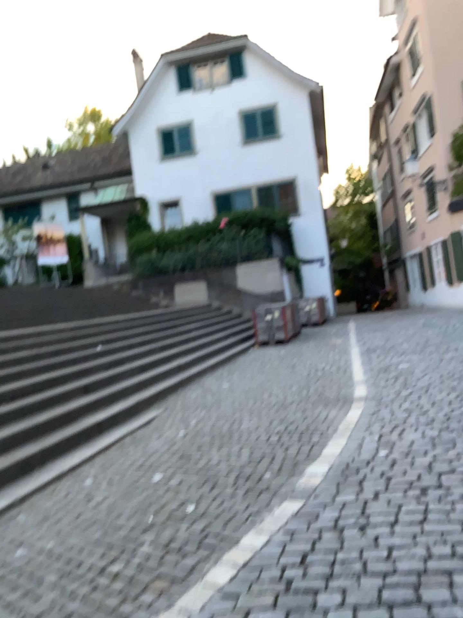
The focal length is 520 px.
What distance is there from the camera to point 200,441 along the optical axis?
494 cm

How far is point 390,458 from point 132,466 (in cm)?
211

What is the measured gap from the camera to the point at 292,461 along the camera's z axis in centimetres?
414

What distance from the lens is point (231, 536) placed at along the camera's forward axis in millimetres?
3002

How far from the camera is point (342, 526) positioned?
2.91 meters

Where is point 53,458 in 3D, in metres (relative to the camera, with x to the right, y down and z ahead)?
(-1.55, 1.37, 4.54)

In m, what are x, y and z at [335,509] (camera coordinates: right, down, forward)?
(0.64, 1.25, 3.15)

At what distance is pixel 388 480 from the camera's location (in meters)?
3.46

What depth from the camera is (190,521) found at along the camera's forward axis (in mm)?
3275

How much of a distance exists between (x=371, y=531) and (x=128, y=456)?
99.5 inches

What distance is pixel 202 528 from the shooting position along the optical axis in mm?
3154

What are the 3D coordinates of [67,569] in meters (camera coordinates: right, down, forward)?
(-0.88, 1.45, 2.82)

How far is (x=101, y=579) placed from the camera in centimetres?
269

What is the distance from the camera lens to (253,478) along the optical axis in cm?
390
